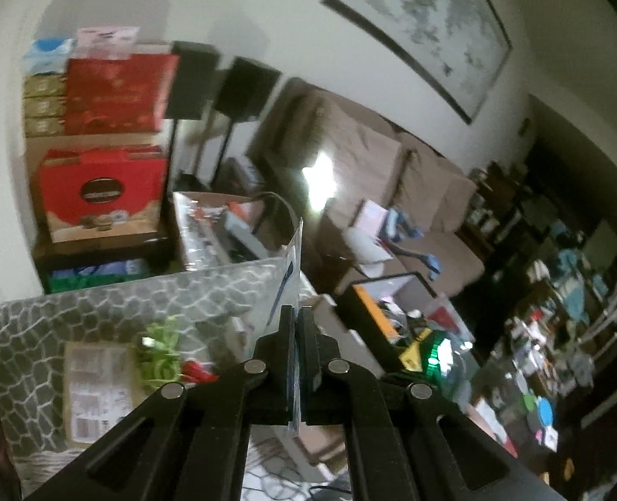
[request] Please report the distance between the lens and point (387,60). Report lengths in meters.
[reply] 1.087
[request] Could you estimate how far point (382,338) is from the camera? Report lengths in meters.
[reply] 0.462
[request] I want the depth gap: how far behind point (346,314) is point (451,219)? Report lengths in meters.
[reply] 1.441
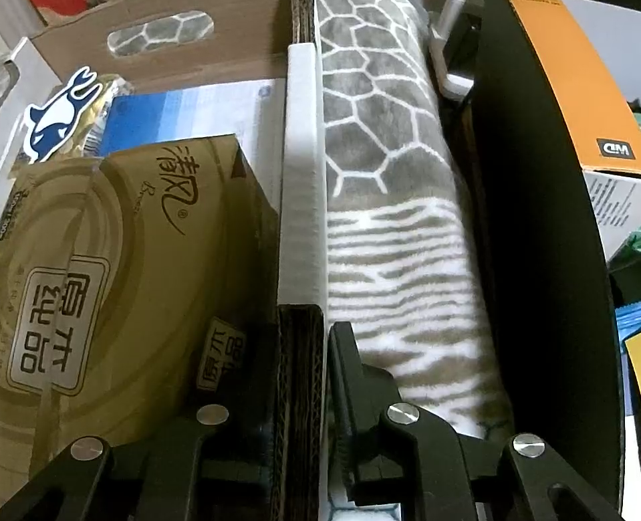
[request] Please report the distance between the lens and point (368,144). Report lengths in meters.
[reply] 0.180
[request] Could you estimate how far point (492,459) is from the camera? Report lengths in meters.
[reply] 0.070
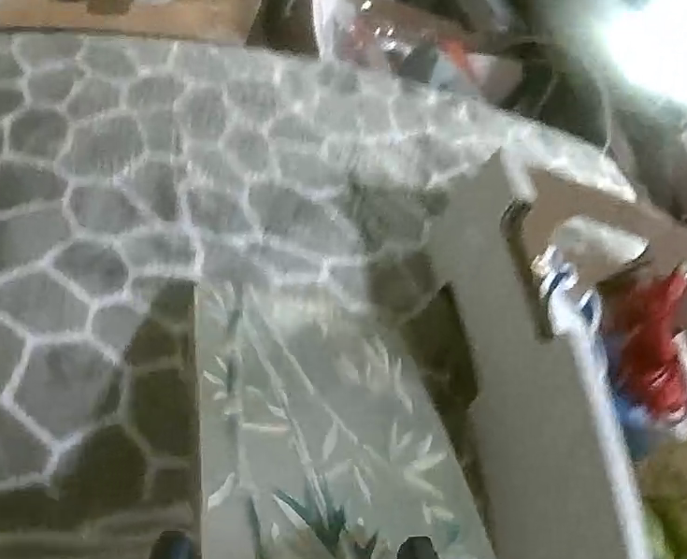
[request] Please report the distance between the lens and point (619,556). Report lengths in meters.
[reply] 0.133
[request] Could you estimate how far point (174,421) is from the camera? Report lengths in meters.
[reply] 0.167
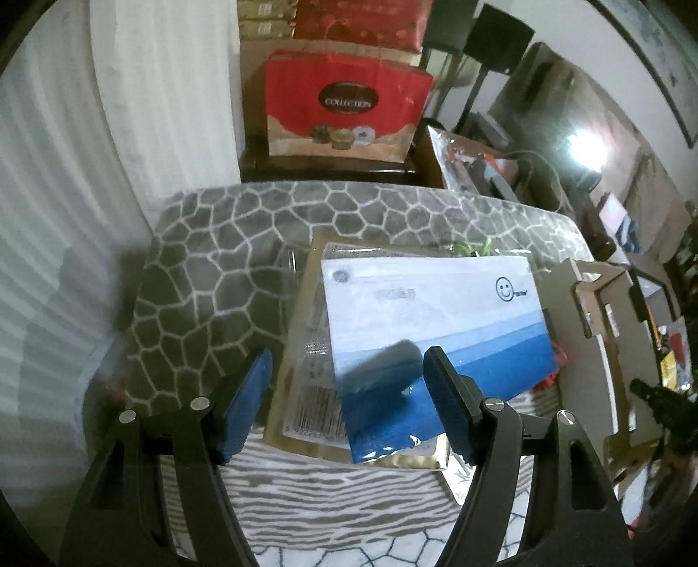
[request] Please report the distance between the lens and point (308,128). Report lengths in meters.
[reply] 0.494
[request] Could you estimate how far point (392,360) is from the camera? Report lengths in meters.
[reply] 0.120
